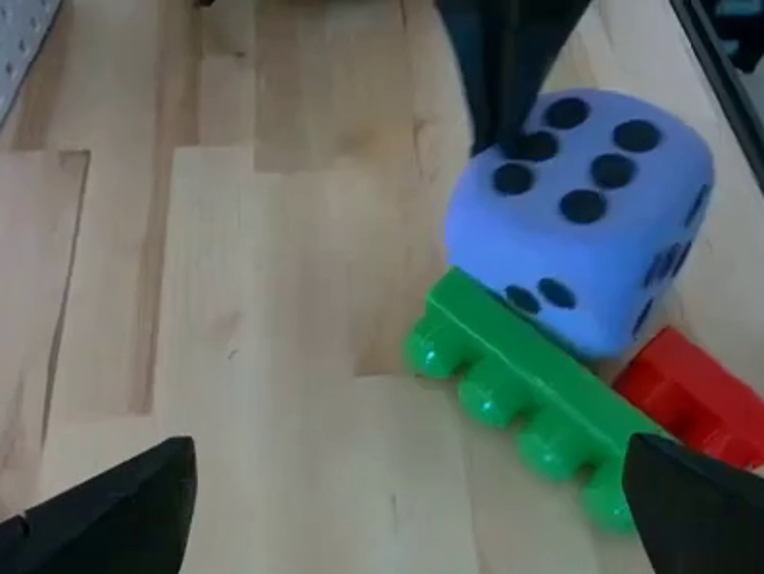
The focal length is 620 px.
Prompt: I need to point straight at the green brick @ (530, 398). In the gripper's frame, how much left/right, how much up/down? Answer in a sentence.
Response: The gripper should go 6.0 cm to the right and 5.0 cm down.

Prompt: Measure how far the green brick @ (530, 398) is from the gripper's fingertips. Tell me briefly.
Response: 15.8 cm.

